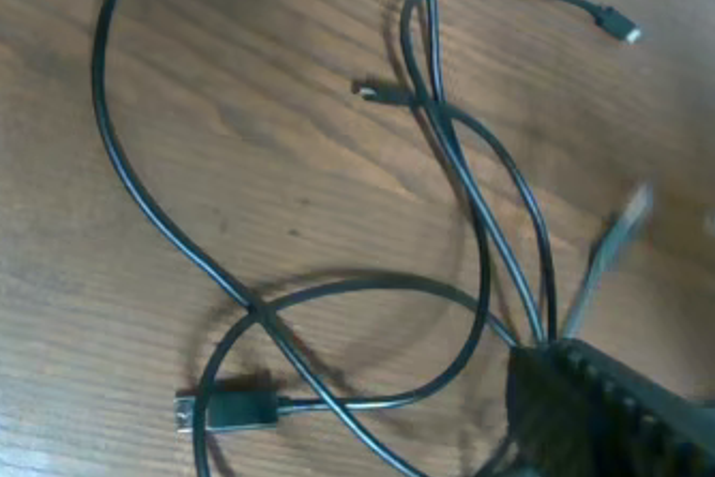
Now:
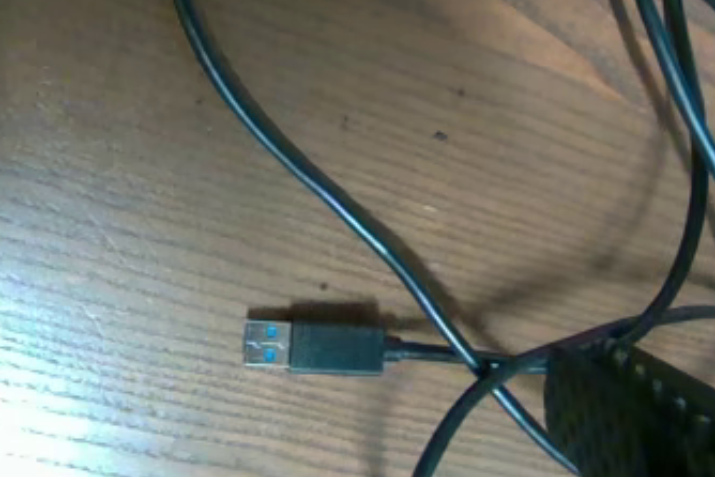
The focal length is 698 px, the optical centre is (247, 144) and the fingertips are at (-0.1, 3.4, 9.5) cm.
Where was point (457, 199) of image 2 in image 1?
[311, 278]
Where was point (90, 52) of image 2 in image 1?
[48, 184]
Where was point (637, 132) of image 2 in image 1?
[438, 225]
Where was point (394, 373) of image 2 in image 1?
[287, 423]
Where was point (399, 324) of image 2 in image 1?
[286, 385]
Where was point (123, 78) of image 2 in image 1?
[70, 201]
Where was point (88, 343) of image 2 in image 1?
[47, 393]
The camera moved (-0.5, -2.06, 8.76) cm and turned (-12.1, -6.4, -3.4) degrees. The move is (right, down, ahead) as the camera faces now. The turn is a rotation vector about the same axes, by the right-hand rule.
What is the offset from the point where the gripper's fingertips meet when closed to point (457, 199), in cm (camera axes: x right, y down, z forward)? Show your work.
In image 1: (311, 278)
Lens distortion: small
Corrected for the turn = (311, 278) rotated by (12.1, 6.4, 3.4) degrees = (385, 136)
Disparity in x = 385 − 457 = -72 px
Pixels from centre = 385 − 247 = 138 px
Depth = (focal length × move right − pixels from centre × move ahead) ÷ disparity = (698 × (-0.5) − 138 × 8.76) ÷ (-72) = (-349 − 1208.88) ÷ (-72) = -1557.88 ÷ (-72) = 21.6 cm
Right of the camera = (x − centre x) × depth ÷ focal length = (457 − 247) × 21.6 ÷ 698 = 6.5 cm
Down from the camera = (y − centre y) × depth ÷ focal length = (199 − 144) × 21.6 ÷ 698 = 1.7 cm
From the fingertips = (right, down, depth) − fingertips = (6.5, 1.7, 21.6) − (-0.1, 3.4, 9.5) = (6.6, -1.7, 12.1) cm
Between the fingers? no
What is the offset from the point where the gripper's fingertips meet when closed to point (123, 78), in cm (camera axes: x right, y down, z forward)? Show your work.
In image 1: (70, 201)
Lens distortion: small
Corrected for the turn = (70, 201) rotated by (12.1, 6.4, 3.4) degrees = (152, 45)
Disparity in y = 45 − 78 = -33 px
Pixels from centre = 45 − 144 = -99 px
Depth = (focal length × move down − pixels from centre × move ahead) ÷ disparity = (698 × (-2.06) − (-99) × 8.76) ÷ (-33) = (-1437.88 − (-867.24)) ÷ (-33) = -570.64 ÷ (-33) = 17.3 cm
Right of the camera = (x − centre x) × depth ÷ focal length = (123 − 247) × 17.3 ÷ 698 = -3.1 cm
Down from the camera = (y − centre y) × depth ÷ focal length = (78 − 144) × 17.3 ÷ 698 = -1.6 cm
From the fingertips = (right, down, depth) − fingertips = (-3.1, -1.6, 17.3) − (-0.1, 3.4, 9.5) = (-3.0, -5.0, 7.8) cm
Between the fingers? no
